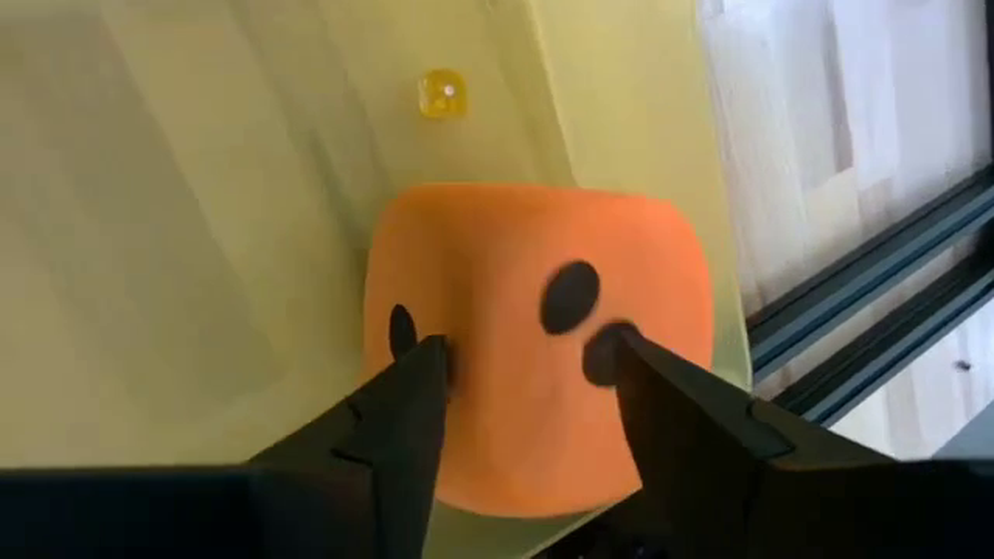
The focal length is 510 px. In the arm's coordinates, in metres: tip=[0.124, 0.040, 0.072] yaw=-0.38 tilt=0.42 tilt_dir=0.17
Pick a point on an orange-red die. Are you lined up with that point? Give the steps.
Orange-red die: pixel (535, 336)
Where the gripper would land: (544, 362)
Error right in the picture ≈ -0.004 m
Error up in the picture ≈ 0.006 m
Picture right, in the arm's axes = (cos(yaw), sin(yaw)) = (cos(-0.38), sin(-0.38)) = (0.929, -0.371)
Picture up, in the arm's axes = (-sin(yaw), cos(yaw)) = (0.371, 0.929)
Move = error right × picture right + error up × picture up = -0.004 × (0.929, -0.371) + 0.006 × (0.371, 0.929) = (-0.001, 0.007) m
Target = tip + move = (0.124, 0.040) + (-0.001, 0.007) = (0.123, 0.047) m
Distance to move = √((-0.001)² + 0.007²) = 0.007 m
Lined up (within 0.02 m)? 0.007 < 0.02, so yes
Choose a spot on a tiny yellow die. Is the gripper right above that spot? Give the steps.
Tiny yellow die: pixel (443, 93)
Where the gripper would land: (544, 362)
Error right in the picture ≈ 0.001 m
Error up in the picture ≈ 0.071 m
Picture right, in the arm's axes = (cos(yaw), sin(yaw)) = (cos(-0.38), sin(-0.38)) = (0.929, -0.371)
Picture up, in the arm's axes = (-sin(yaw), cos(yaw)) = (0.371, 0.929)
Move = error right × picture right + error up × picture up = 0.001 × (0.929, -0.371) + 0.071 × (0.371, 0.929) = (0.027, 0.066) m
Target = tip + move = (0.124, 0.040) + (0.027, 0.066) = (0.151, 0.106) m
Distance to move = √(0.027² + 0.066²) = 0.071 m
Lined up (within 0.02 m)? 0.071 ≥ 0.02, so no
